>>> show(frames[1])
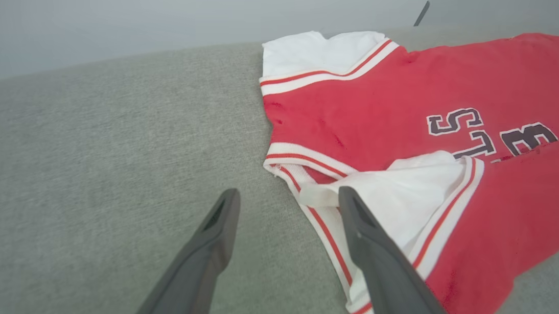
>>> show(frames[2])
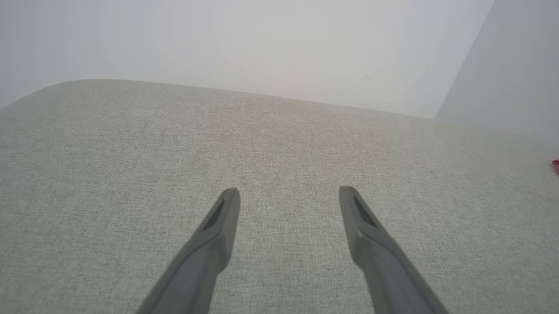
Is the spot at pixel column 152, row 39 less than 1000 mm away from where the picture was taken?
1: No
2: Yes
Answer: 2
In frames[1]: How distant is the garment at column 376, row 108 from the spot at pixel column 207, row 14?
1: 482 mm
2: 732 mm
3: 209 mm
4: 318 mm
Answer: 4
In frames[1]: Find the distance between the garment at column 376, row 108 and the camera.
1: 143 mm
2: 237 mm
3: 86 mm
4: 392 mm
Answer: 2
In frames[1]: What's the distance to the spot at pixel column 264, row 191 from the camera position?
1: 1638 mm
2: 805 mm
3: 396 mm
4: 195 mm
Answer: 4
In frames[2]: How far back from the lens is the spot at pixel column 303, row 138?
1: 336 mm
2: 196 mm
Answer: 1
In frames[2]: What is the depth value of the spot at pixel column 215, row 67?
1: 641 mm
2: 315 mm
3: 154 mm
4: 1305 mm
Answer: 1
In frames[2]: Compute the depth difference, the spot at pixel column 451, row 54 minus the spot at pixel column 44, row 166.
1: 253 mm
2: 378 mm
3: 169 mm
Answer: 2
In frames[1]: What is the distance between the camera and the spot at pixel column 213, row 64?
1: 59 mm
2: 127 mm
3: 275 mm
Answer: 3
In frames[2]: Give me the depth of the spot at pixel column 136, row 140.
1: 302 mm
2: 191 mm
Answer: 1
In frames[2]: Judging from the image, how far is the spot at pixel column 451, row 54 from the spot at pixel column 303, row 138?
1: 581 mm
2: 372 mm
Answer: 1
